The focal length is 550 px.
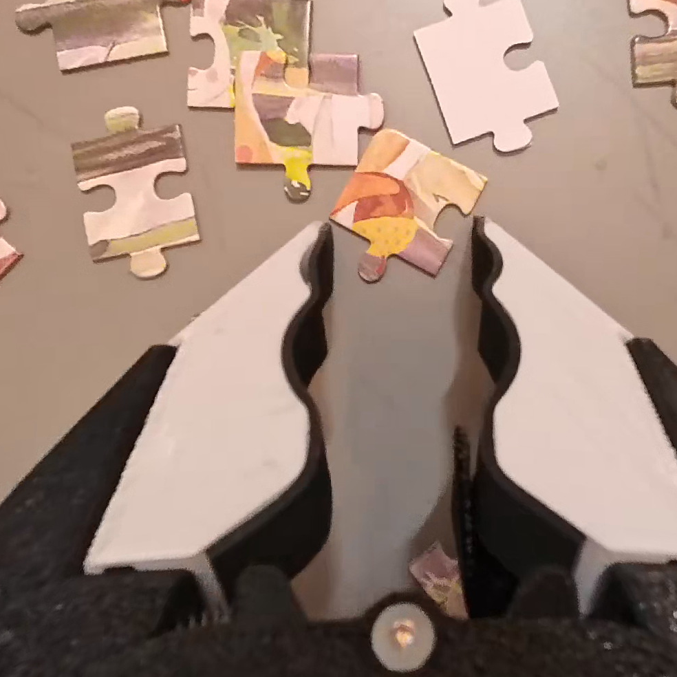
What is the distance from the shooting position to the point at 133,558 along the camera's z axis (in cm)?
6.9

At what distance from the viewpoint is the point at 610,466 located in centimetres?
7.0

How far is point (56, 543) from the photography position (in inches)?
2.81

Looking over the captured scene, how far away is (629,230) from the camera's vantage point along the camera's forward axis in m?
0.14

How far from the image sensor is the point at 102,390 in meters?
0.17

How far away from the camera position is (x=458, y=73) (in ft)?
0.47

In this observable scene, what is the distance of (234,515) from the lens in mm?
71

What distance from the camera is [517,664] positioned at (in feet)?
0.17

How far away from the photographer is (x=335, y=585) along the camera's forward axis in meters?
0.16
